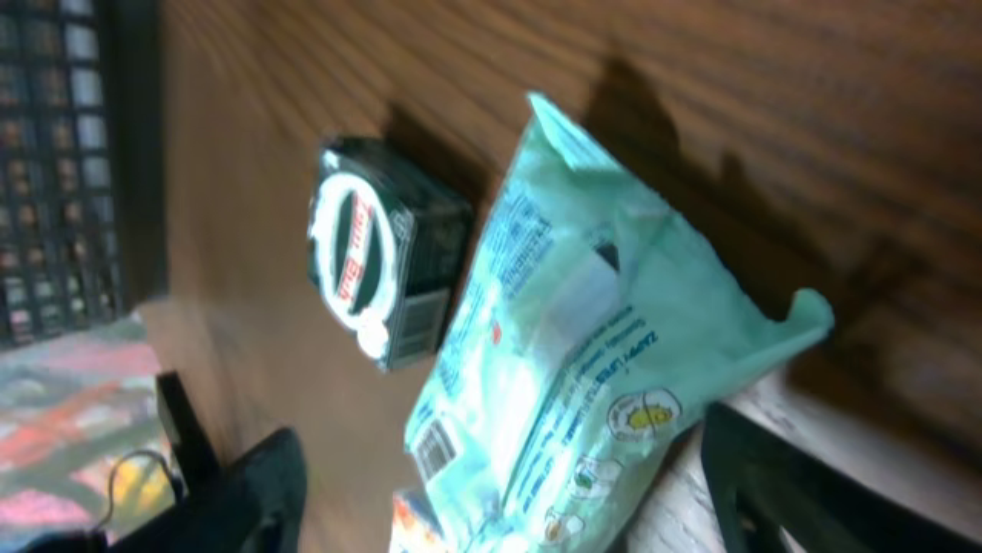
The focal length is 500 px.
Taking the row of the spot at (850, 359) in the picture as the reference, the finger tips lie below it.
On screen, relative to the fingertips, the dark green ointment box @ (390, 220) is higher.
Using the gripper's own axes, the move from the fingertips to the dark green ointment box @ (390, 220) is 30 millimetres left, 22 millimetres up and 76 millimetres forward.
